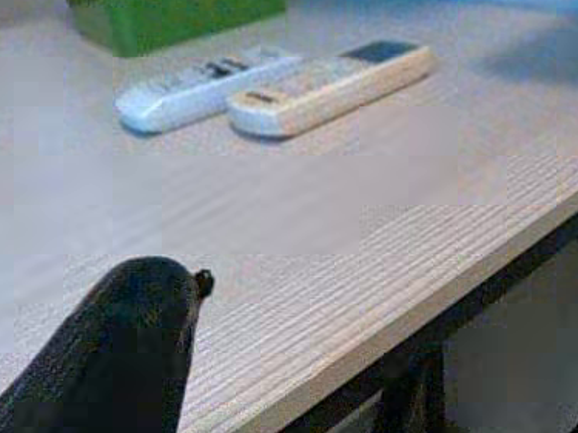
the spot at pixel column 204, row 204/the spot at pixel column 421, row 53 farther from lens: spot at pixel column 421, row 53
the spot at pixel column 210, row 130 camera depth (cm): 39.3
the spot at pixel column 34, row 168 distance to camera (cm): 38.9
extra depth of the spot at pixel column 174, row 39 over the spot at pixel column 128, row 133 (cm): 15.2
the spot at pixel column 3, row 398 depth (from camera) (cm): 6.9
